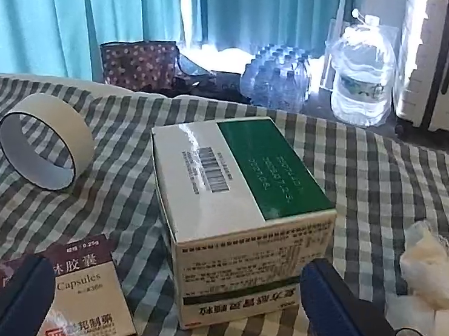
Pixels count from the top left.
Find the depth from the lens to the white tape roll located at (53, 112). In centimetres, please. 26.9 cm
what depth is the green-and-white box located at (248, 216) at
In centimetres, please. 15.6 cm
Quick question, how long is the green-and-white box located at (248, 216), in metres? 0.111 m
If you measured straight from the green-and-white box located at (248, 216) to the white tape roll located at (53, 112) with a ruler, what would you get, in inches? 7.0 in
